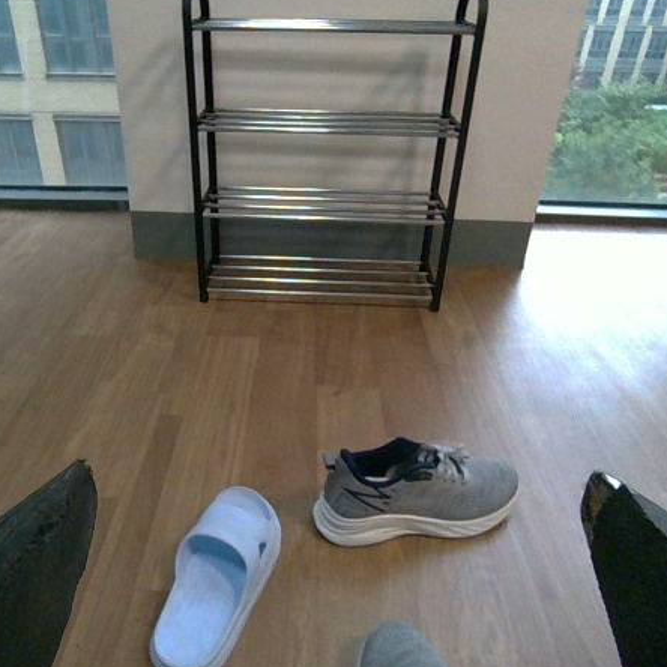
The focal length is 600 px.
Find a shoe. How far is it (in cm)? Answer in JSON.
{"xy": [406, 485], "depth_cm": 70.7}
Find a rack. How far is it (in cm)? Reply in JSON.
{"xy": [226, 275], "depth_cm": 140.8}
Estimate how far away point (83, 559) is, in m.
0.095
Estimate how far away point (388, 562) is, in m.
0.704
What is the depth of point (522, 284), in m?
1.354
